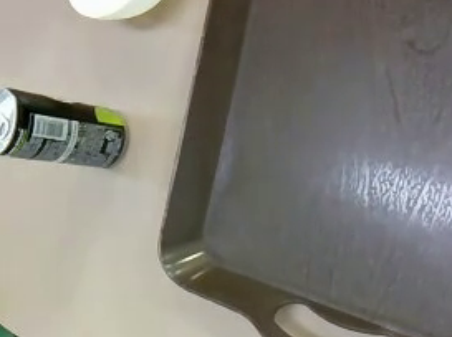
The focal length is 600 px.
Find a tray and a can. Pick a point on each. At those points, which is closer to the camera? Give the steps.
Tray: at (399, 164), depth: about 33.1 cm
Can: at (27, 126), depth: about 42.6 cm
Comparison: 33.1 < 42.6
Closer: tray
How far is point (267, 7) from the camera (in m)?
0.397
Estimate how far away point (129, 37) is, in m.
0.499
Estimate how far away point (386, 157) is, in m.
0.337
